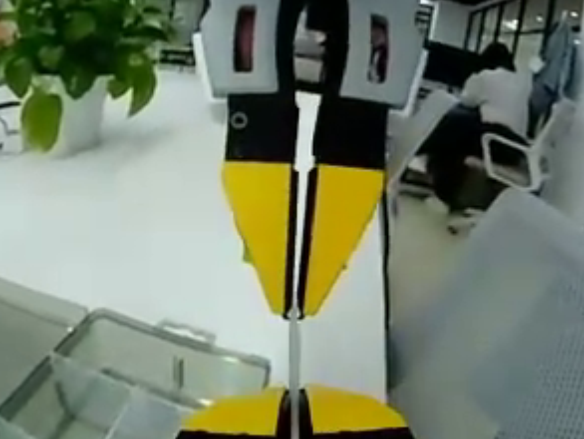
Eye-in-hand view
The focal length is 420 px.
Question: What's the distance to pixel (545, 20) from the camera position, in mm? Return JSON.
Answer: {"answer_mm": 3770}

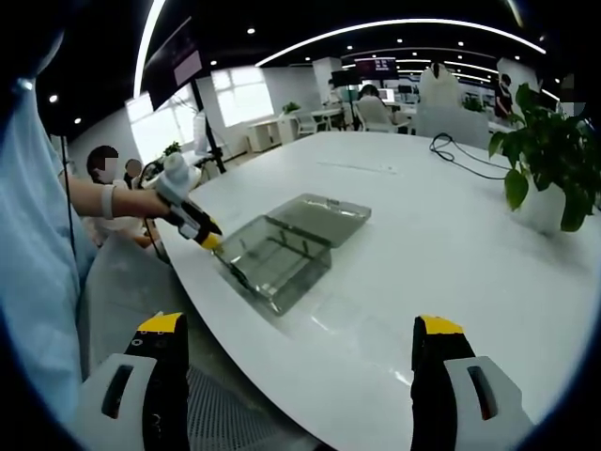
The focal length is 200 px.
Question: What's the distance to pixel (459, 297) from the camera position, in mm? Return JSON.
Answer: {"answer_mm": 186}

